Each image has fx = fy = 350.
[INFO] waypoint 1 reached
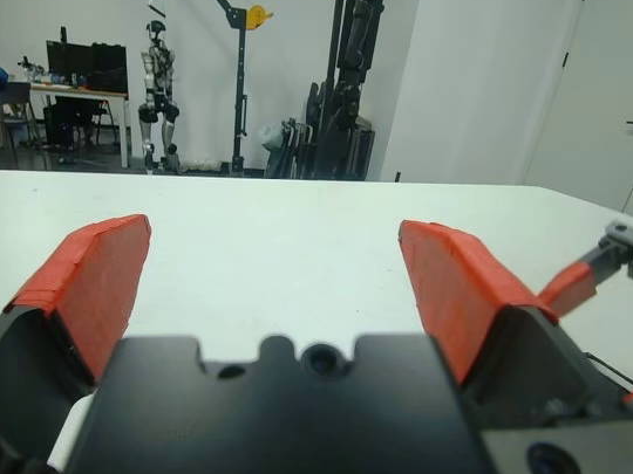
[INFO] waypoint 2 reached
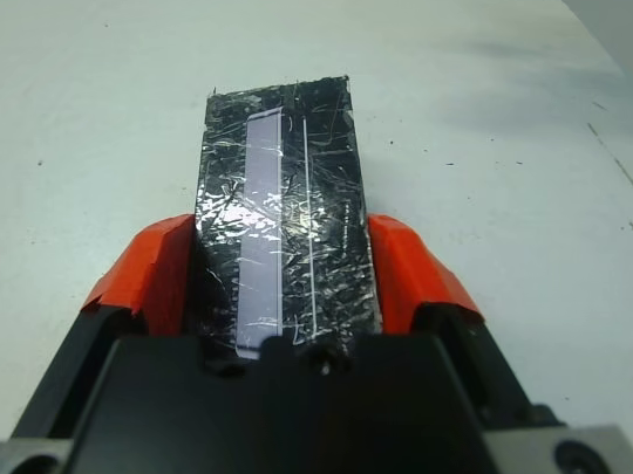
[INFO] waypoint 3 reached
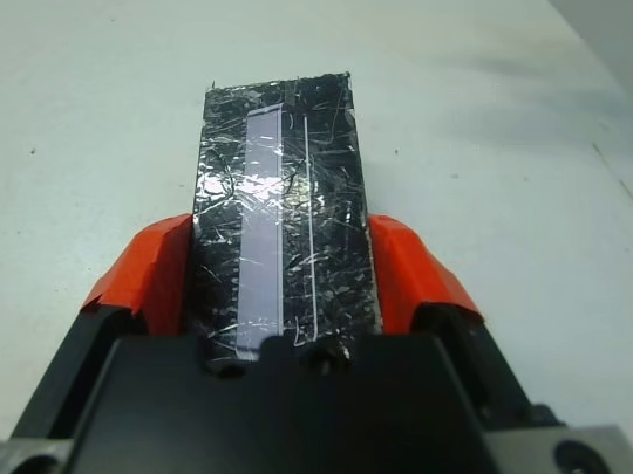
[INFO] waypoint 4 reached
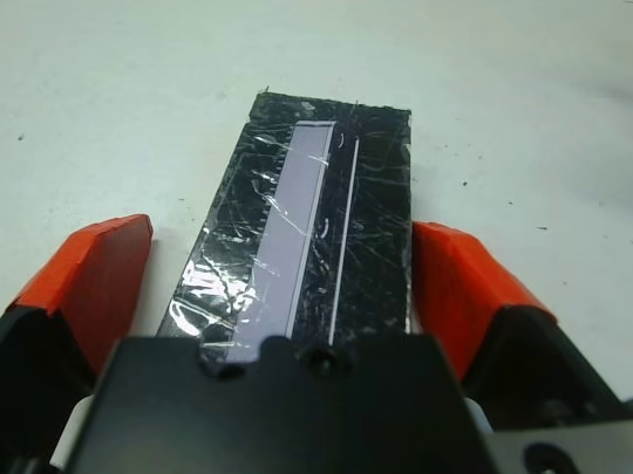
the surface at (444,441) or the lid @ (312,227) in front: surface at (444,441)
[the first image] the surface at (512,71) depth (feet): 6.7
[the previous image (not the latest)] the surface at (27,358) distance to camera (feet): 0.4
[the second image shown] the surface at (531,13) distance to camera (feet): 1.0
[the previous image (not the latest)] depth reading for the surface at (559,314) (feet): 0.5
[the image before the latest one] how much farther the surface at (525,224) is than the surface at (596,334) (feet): 0.1
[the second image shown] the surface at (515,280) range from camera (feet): 0.5
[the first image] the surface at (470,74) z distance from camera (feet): 6.5
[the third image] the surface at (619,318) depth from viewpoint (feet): 0.5
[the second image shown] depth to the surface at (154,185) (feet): 0.5
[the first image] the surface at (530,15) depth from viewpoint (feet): 6.4
